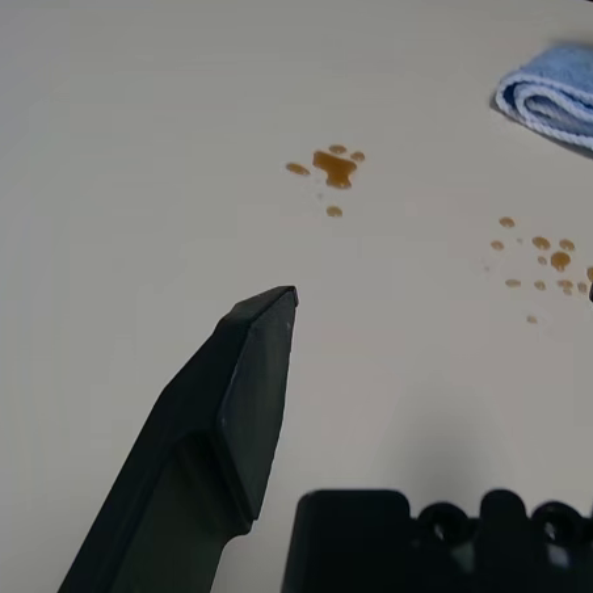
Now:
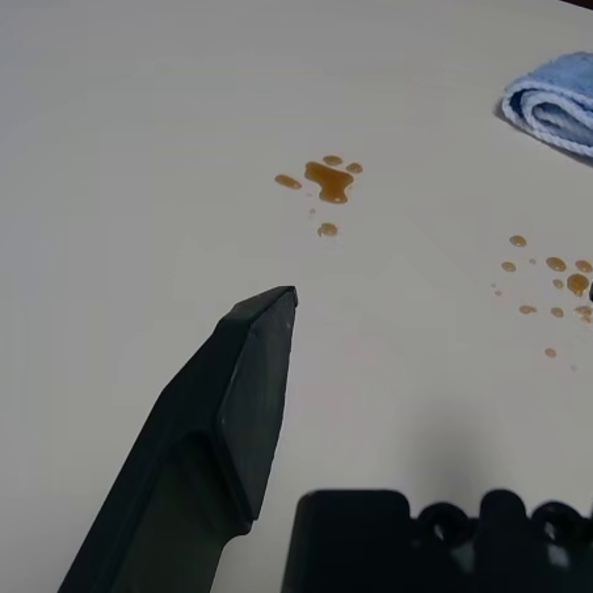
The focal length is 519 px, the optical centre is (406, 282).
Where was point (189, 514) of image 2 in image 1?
on the gripper
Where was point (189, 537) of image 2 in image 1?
on the gripper
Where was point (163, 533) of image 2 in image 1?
on the gripper
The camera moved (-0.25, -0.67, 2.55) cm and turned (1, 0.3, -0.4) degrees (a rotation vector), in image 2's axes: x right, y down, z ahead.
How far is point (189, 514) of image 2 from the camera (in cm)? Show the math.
In image 1: it moves with the camera, so can't triangulate
Depth: about 7.7 cm
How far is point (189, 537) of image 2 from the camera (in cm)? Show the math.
In image 1: it moves with the camera, so can't triangulate
Depth: about 7.6 cm
